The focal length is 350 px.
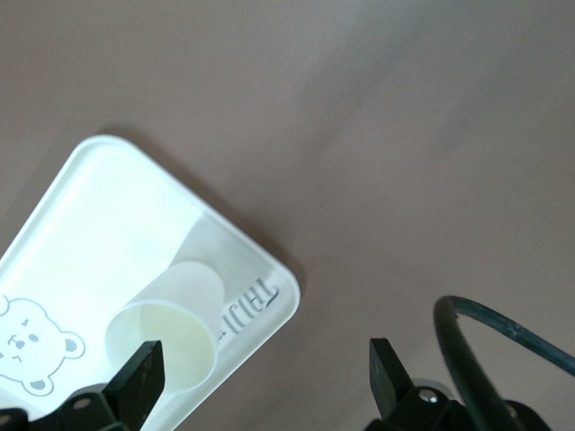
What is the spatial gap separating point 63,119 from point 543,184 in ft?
1.251

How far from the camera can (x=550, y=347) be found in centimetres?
30.6

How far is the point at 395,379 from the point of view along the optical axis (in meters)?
0.115

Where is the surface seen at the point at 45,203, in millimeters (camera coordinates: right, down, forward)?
(-195, -10, 281)

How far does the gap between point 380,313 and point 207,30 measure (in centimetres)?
27.1

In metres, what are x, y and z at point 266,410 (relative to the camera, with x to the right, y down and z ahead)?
(-0.021, 0.199, 0.355)

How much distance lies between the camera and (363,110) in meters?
0.262

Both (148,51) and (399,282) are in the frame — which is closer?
(148,51)

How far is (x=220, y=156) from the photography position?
277 mm

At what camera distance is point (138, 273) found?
1.008 feet

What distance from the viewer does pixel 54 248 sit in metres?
0.302

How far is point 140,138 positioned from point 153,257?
0.100 m

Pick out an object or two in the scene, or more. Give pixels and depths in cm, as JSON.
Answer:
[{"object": "tray", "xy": [97, 225], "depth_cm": 29.4}, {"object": "cup", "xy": [170, 338], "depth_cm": 26.7}]

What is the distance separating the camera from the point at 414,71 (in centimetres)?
25.3

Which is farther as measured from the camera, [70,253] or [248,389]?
[248,389]

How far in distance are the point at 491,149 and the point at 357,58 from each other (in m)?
0.125

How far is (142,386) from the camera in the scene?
0.421ft

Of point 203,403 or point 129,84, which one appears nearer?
point 129,84
